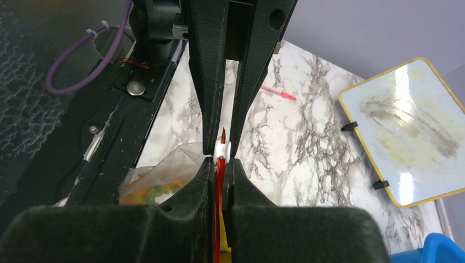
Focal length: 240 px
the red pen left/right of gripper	right
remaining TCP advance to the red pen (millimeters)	345
